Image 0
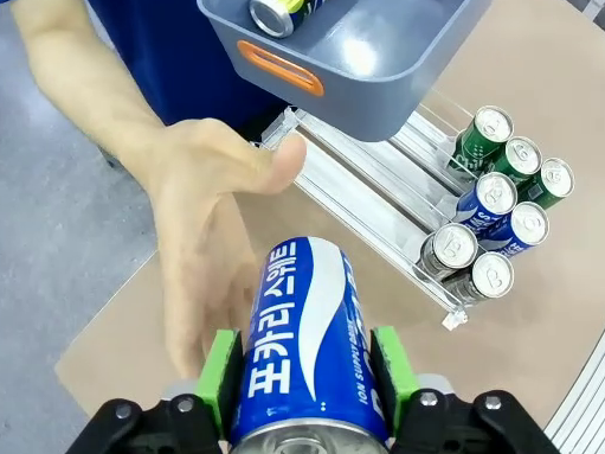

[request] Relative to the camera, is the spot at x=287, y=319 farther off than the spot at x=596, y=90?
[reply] no
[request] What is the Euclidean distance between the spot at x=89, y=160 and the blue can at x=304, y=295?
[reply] 1701 mm
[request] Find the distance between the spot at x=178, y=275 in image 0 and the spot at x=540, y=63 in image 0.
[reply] 750 mm
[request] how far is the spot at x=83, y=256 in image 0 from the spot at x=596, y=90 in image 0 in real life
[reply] 1663 mm
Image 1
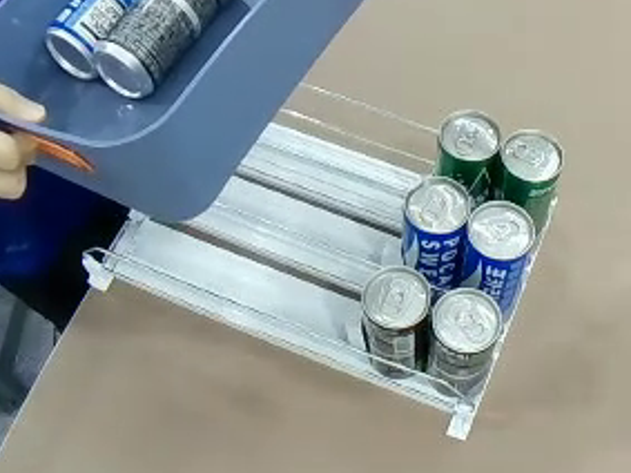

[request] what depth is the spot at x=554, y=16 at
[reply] 889 mm
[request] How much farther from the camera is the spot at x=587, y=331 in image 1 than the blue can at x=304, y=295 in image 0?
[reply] 538 mm
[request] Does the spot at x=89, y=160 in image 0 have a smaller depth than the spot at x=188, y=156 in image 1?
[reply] no
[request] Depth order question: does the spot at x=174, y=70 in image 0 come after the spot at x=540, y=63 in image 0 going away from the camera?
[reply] no
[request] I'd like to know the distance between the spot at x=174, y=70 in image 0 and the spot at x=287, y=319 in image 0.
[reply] 506 mm
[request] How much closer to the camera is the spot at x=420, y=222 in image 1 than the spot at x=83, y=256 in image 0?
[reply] 873 mm
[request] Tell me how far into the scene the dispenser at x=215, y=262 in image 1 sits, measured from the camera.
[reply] 753 mm
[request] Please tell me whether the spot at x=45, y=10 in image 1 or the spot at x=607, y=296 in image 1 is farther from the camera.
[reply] the spot at x=607, y=296 in image 1
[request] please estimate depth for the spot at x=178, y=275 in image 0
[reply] 247 mm
